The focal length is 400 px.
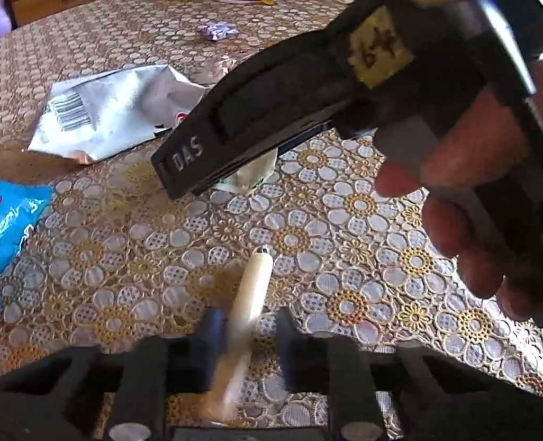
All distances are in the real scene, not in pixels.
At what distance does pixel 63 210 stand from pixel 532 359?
10.64 inches

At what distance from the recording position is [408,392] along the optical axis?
0.246 ft

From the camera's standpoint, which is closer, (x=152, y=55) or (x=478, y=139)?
(x=478, y=139)

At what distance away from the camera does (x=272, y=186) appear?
22.9 cm

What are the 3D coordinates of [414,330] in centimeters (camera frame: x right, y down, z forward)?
(6.7, 5.1, 17.2)

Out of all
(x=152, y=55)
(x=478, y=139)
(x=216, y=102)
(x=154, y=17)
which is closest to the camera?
(x=478, y=139)

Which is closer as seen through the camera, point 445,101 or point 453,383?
point 453,383

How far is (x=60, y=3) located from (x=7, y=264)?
148.1cm

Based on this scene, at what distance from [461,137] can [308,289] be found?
0.111 meters

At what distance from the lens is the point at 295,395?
0.494 ft

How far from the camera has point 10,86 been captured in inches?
12.20

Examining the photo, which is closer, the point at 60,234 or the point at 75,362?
the point at 75,362

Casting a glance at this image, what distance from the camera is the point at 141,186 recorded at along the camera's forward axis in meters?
0.224

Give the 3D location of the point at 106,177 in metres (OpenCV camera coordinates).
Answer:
(-0.101, -0.027, 0.229)

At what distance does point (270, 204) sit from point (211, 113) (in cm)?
11.0

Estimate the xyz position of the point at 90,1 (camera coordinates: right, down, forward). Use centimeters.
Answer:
(-69.3, -86.3, 126.1)

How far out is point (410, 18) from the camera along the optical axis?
82 mm

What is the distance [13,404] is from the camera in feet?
0.188

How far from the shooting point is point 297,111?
0.105 meters

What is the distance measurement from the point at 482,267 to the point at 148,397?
4.52 inches

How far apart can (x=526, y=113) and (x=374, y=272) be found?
13.3 cm

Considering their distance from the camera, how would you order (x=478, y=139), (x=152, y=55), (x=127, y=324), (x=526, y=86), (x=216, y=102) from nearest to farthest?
(x=526, y=86) → (x=478, y=139) → (x=216, y=102) → (x=127, y=324) → (x=152, y=55)

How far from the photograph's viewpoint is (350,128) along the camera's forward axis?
0.432 ft
